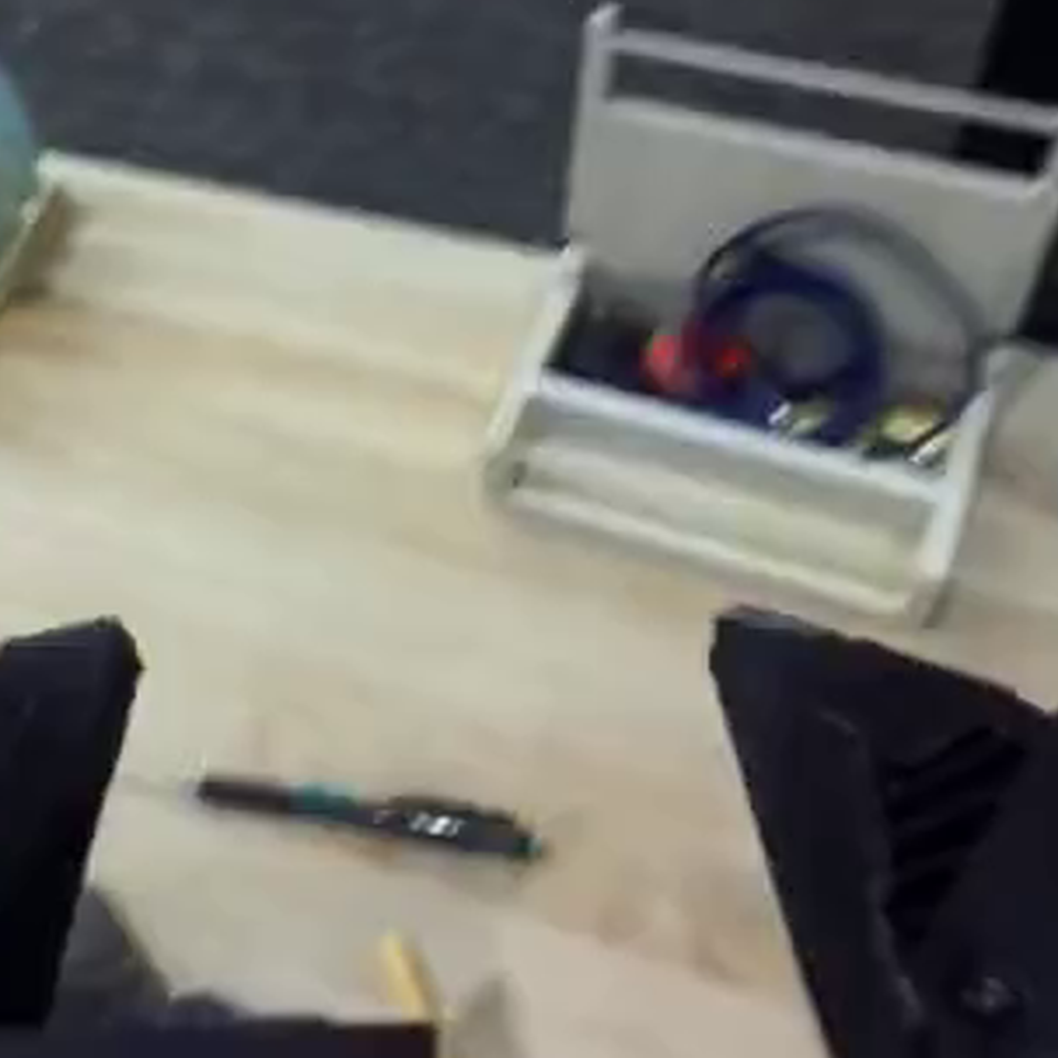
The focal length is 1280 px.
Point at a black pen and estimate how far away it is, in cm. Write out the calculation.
Location: (420, 818)
Edges: (202, 779), (535, 840)
Size in the image = sqrt((535 - 202)^2 + (840 - 779)^2) = 339 px
True size: about 12.8 cm
Distance = focal length * true size / size in the image = 1280 * 12.8 / 339 = 48.3 cm
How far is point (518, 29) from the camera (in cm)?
207.0
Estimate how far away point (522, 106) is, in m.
1.978
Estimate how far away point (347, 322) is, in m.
0.614
